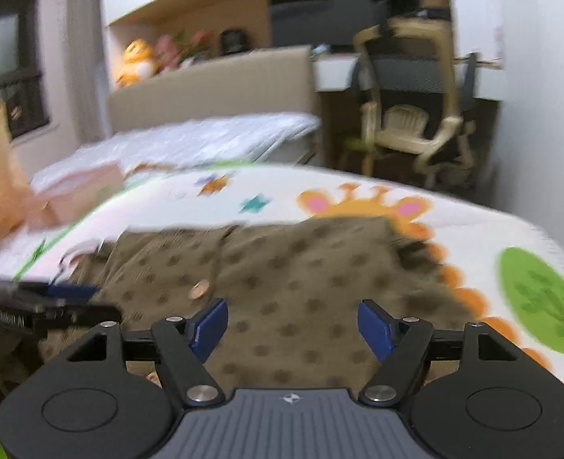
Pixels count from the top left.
Pixel (268, 180) or pixel (301, 82), farther from camera?
a) pixel (268, 180) b) pixel (301, 82)
Answer:
b)
Let me check the distance from pixel (67, 147) to pixel (268, 180).
a) 2.74 meters b) 5.00 meters
Answer:
a)
ok so pixel (292, 180) and pixel (67, 147), which one is further away from the camera in this shot
a) pixel (292, 180) b) pixel (67, 147)
Answer:
b)
distance from camera to pixel (257, 102)?
a) 1.42 meters b) 0.92 meters c) 2.19 meters
Answer:
a)
